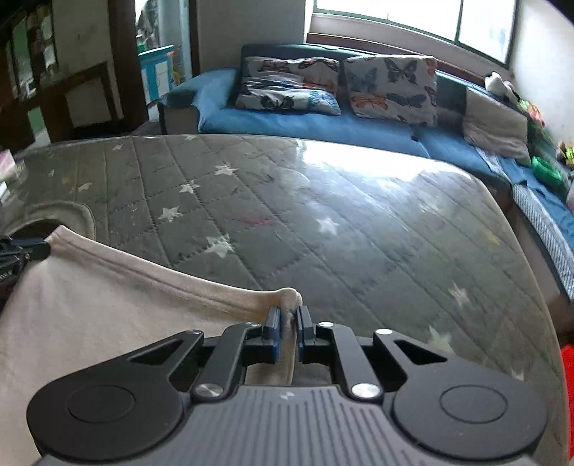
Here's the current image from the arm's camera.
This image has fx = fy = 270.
Q: Quick one: the spot at 257,358 nearer the lens than the spot at 133,308? Answer in JSON.
A: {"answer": true}
Q: Which of the spot at 221,260 or the spot at 151,50 is the shorter distance from the camera? Answer in JSON.
A: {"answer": "spot at 221,260"}
Q: At what distance from the camera does the spot at 155,323 appear, in centimeters? Round it. Answer in JSON.
A: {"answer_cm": 14}
Q: So how far away from us is the spot at 172,265 in this picture, in centimeters? Round it. Answer in JSON.
A: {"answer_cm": 20}
